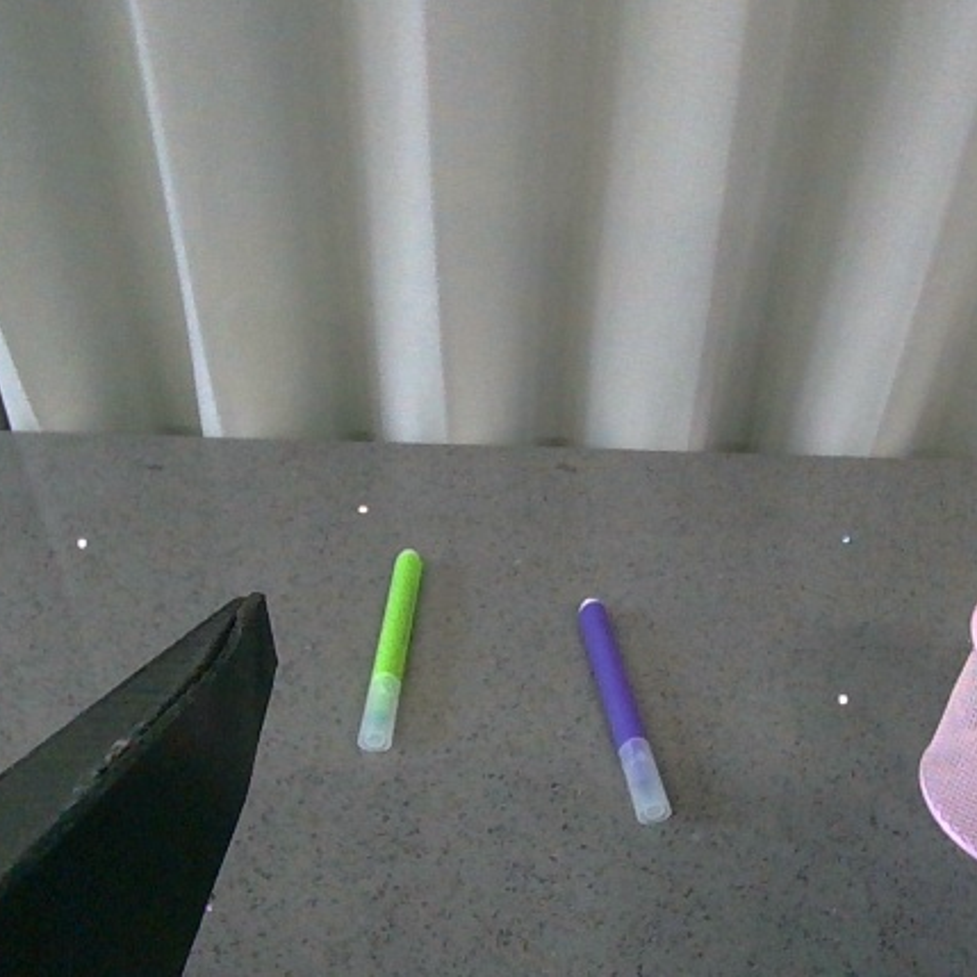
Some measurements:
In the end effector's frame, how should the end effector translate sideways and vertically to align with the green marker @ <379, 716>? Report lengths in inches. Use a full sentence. The in-plane displacement from the gripper axis to the green marker @ <379, 716> amounts to 3.5 inches left and 10.4 inches down.
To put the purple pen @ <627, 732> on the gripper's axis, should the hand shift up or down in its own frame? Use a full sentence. For pointing at the purple pen @ <627, 732>, the required vertical shift in the gripper's frame is down.
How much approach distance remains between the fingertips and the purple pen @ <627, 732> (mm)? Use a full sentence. Measured along the approach axis, the fingertips are short of the purple pen @ <627, 732> by 229 millimetres.
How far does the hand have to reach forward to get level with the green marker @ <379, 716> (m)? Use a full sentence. Only counting the approach direction, the green marker @ <379, 716> is forward of the fingertip plane by 0.236 metres.
